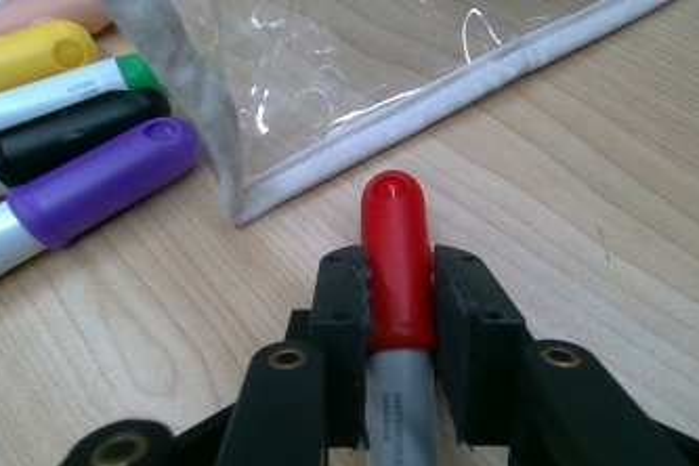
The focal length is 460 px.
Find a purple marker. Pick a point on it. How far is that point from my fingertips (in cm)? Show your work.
Where the fingertips would meet: pixel (396, 278), depth ≈ 11.2 cm
Purple marker: pixel (53, 206), depth ≈ 11.3 cm
Ahead = object depth − fingertip depth = 11.3 − 11.2 = 0.1 cm
Right of the fingertips ≈ -8.5 cm
Down from the fingertips ≈ -1.8 cm
Total distance = √(ahead² + right² + down²) = √(0.1² + (-8.5)² + (-1.8)²) = 8.7 cm
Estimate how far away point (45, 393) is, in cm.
10.6
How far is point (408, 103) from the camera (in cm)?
13.7
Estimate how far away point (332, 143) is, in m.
0.132
